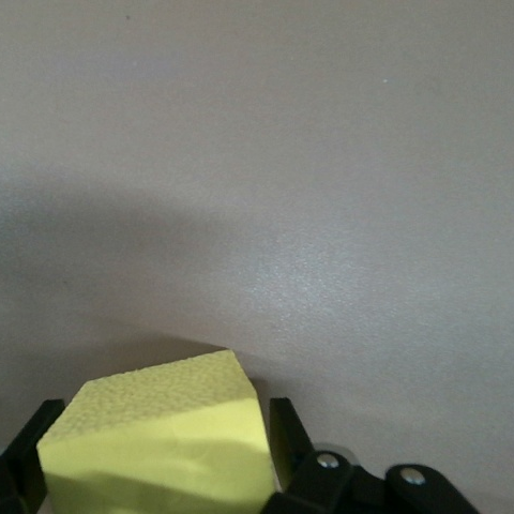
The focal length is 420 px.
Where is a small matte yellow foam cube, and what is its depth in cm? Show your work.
Location: (167, 438)
Endpoints: (45, 474), (264, 426)
Apparent size = sqrt((264 - 45)^2 + (474 - 426)^2) = 224 px
Real size: about 5.8 cm
Distance = focal length * real size / apparent size = 420 * 5.8 / 224 = 10.9 cm
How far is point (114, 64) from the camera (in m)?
0.167
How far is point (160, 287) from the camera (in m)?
0.167
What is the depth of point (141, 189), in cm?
16.7
